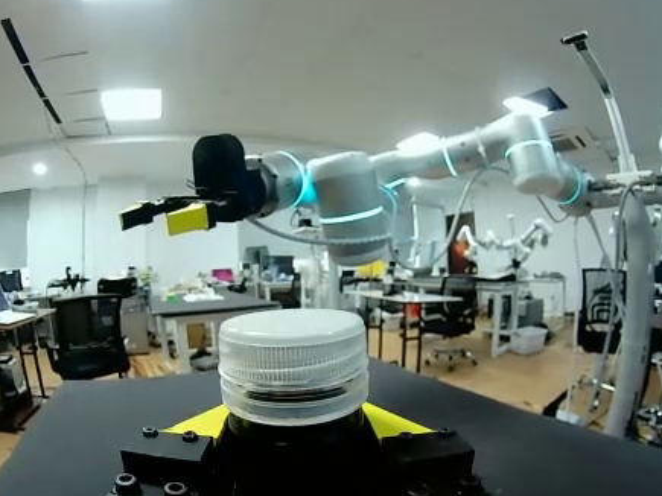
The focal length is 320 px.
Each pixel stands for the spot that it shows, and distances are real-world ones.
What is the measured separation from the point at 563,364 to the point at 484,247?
1869mm

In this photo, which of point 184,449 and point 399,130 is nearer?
point 184,449

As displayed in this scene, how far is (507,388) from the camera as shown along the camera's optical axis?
2.28m

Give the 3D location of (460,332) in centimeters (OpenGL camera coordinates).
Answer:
(129.1, -79.4, -292.4)

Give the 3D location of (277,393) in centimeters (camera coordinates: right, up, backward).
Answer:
(-1.4, -3.8, -7.8)

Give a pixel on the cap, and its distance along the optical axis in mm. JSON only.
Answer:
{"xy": [292, 359], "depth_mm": 80}

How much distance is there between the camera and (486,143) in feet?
2.06

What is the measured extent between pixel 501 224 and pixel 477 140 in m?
5.02

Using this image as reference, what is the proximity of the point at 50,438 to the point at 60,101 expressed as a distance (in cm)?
243.4

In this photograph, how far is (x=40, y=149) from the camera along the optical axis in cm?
190.0

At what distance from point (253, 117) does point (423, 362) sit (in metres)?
2.89

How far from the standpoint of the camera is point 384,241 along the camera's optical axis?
48.1 cm

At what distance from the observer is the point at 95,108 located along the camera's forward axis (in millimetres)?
1797

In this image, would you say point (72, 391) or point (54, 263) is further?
point (54, 263)

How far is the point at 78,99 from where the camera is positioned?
161.0 centimetres

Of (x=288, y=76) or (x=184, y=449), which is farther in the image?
(x=288, y=76)

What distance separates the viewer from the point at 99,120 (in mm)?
1985

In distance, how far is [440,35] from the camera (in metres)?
1.63
